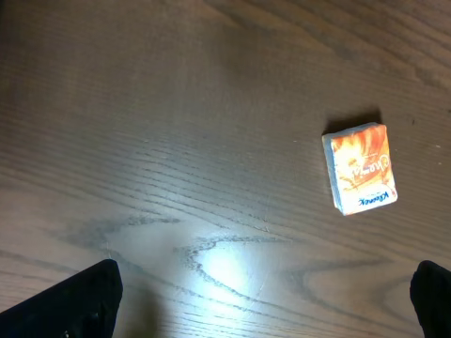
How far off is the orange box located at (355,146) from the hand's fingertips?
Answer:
approximately 19.1 centimetres
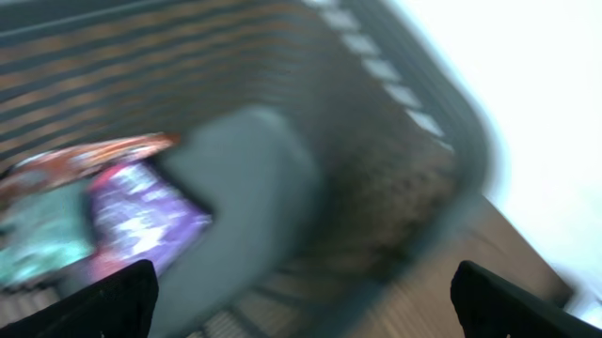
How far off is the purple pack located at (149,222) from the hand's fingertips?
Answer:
approximately 29.0 centimetres
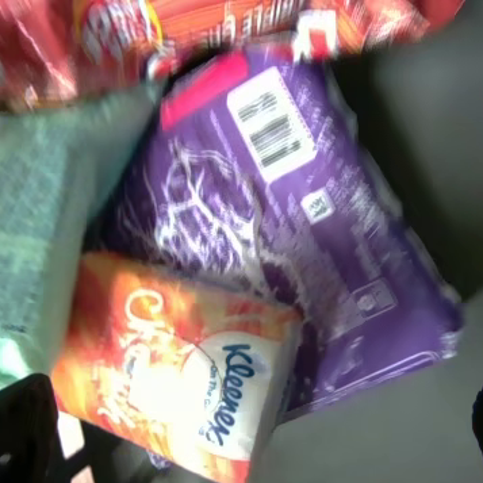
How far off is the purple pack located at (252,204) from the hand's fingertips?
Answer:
approximately 6.5 centimetres
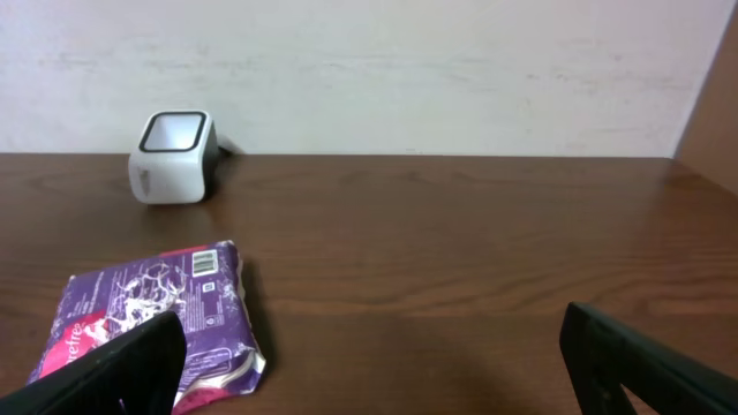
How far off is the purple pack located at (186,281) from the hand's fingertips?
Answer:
approximately 21.5 centimetres
